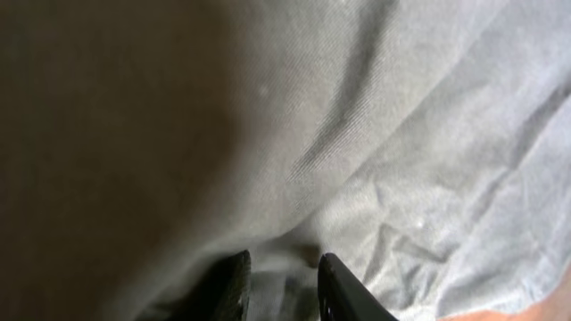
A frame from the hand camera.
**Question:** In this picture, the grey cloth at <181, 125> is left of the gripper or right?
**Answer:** Left.

